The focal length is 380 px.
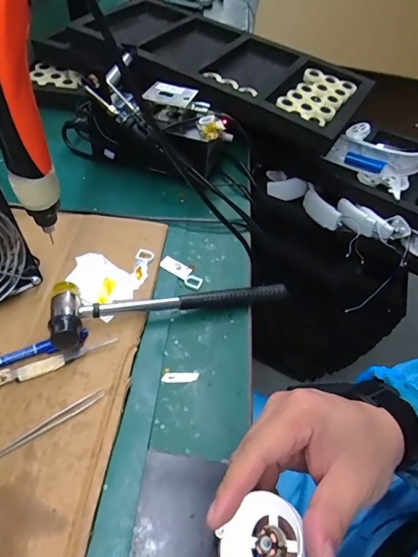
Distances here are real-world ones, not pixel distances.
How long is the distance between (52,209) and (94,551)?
278mm

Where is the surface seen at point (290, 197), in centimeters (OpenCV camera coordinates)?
(15.3, -15.1, 70.3)

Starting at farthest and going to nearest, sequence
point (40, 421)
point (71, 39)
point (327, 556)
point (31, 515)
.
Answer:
point (71, 39) → point (40, 421) → point (31, 515) → point (327, 556)

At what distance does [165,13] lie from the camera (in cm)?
70.8

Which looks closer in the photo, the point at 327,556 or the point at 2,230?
the point at 327,556

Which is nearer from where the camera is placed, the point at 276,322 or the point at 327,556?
the point at 327,556

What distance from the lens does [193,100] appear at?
0.53m

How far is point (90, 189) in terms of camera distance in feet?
1.80

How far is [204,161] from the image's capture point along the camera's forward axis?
518 millimetres

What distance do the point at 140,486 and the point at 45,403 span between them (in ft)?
0.38

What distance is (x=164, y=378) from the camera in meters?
0.39

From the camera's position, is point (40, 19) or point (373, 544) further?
point (40, 19)

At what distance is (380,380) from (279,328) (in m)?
0.62

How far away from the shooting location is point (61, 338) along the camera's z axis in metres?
0.35

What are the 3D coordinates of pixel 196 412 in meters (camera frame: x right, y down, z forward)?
(-0.012, 0.131, 0.368)

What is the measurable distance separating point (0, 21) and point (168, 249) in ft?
0.99

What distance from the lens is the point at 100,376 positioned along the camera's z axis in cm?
37.0

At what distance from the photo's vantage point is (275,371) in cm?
119.6

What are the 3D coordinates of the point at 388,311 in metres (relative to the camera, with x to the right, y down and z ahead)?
(0.375, 0.069, 0.784)

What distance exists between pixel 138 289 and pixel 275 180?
42.4 centimetres

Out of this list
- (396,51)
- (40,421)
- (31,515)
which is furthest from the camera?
(396,51)

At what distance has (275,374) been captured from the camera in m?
1.20

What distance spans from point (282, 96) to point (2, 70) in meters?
0.44
